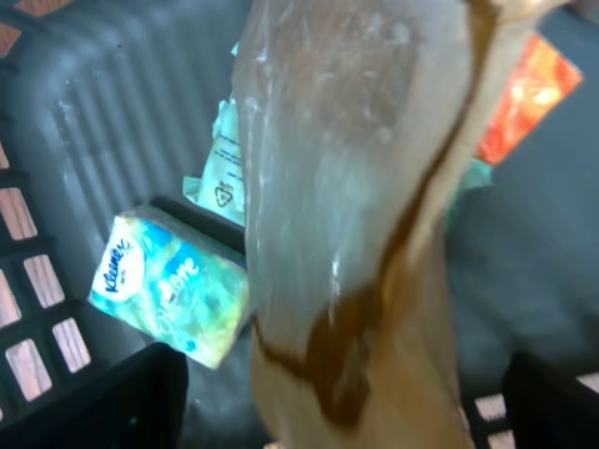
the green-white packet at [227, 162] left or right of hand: Left.
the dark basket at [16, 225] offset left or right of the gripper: 6 inches to the left.
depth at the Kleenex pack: 7 inches.
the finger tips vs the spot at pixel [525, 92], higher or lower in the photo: Lower.
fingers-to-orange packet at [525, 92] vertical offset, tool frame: 2 inches up.
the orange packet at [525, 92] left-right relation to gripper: Right.
